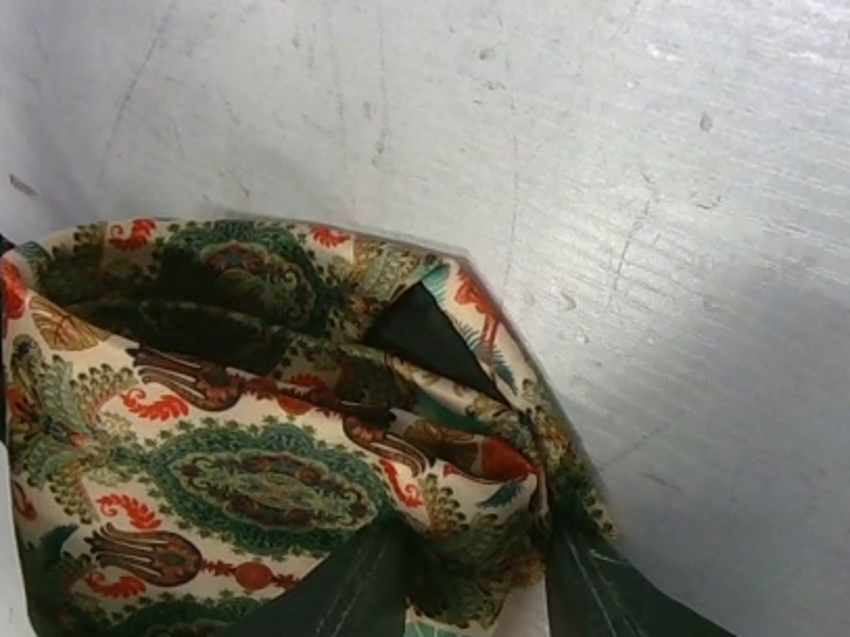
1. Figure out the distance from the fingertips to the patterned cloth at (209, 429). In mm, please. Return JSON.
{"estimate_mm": 47}
